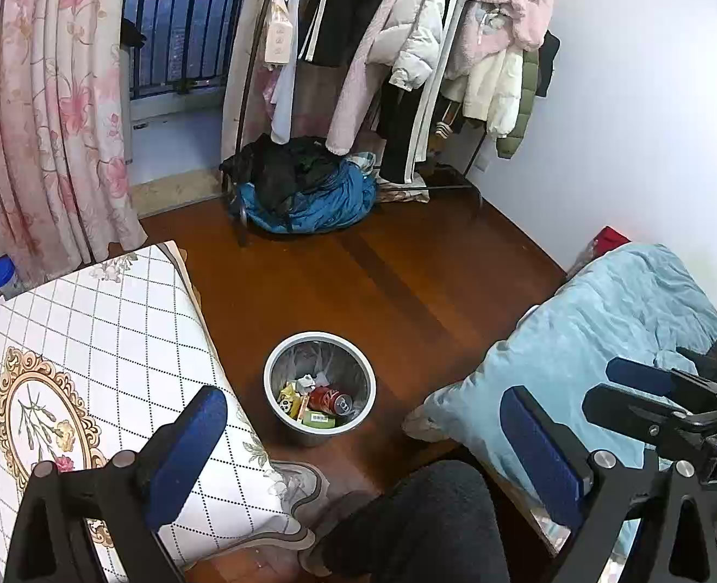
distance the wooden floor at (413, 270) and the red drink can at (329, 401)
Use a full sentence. As the crow flies, the wooden floor at (413, 270) to the red drink can at (329, 401) is 31.6 inches.
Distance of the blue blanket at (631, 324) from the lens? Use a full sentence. Relative to the camera, the blue blanket at (631, 324) sits at a depth of 25.3 inches.
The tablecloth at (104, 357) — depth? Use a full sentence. Along the camera's viewing axis, the tablecloth at (104, 357) is 16.5 inches out.
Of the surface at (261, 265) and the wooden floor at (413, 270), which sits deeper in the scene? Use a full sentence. Of the surface at (261, 265) and the wooden floor at (413, 270), the camera is farther from the wooden floor at (413, 270).
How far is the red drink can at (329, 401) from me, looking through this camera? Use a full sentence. From the lens, the red drink can at (329, 401) is about 29.4 inches away.
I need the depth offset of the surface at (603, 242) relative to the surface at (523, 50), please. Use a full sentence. The range offset of the surface at (603, 242) beyond the surface at (523, 50) is 14.5 inches.
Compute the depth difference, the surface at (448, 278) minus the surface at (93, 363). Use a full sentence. Depth-wise, the surface at (448, 278) exceeds the surface at (93, 363) by 40.3 inches.
